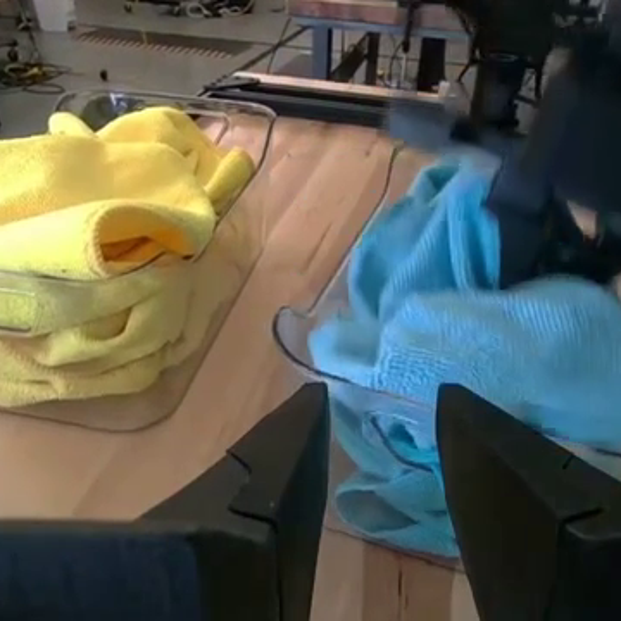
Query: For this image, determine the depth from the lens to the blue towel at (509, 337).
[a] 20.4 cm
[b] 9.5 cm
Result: [a] 20.4 cm
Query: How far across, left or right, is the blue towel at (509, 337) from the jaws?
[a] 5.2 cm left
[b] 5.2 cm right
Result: [b] 5.2 cm right
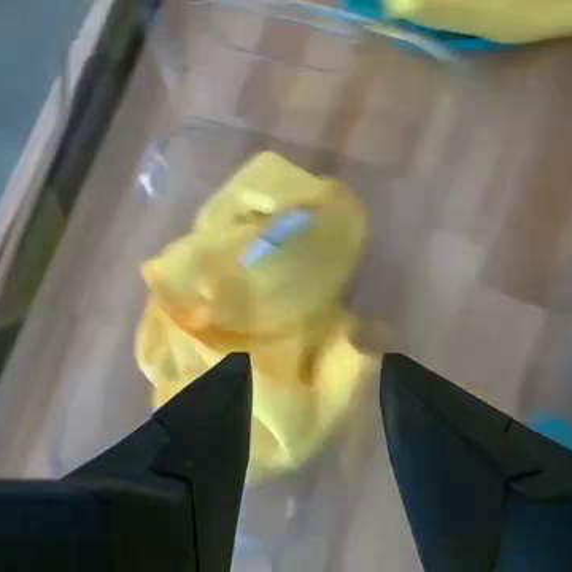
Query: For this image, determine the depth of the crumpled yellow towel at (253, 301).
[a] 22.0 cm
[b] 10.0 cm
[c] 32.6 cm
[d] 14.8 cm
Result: [a] 22.0 cm
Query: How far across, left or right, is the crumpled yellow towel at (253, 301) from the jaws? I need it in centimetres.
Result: 2.0 cm left.
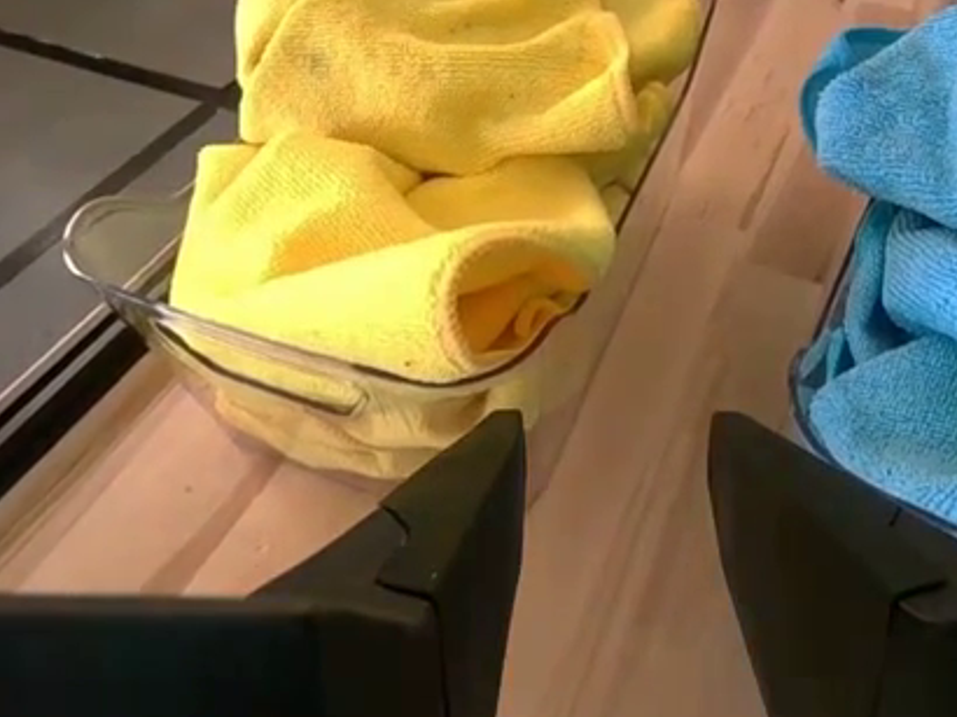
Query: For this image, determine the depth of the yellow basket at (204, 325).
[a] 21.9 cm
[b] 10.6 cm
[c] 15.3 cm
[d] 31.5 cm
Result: [a] 21.9 cm
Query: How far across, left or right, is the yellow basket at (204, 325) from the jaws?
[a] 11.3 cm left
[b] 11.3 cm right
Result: [a] 11.3 cm left
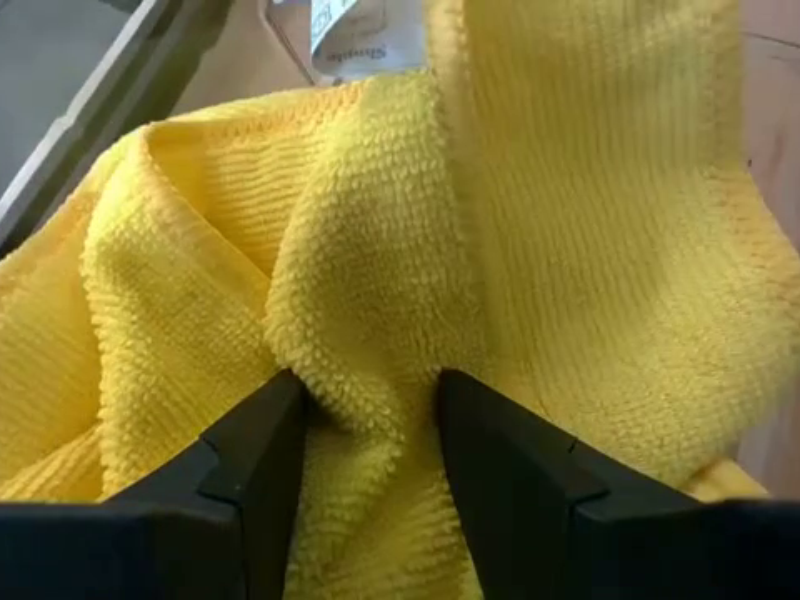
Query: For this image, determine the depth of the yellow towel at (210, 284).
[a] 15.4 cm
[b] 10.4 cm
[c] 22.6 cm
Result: [b] 10.4 cm
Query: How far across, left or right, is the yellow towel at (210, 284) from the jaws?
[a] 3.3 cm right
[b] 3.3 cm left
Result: [b] 3.3 cm left
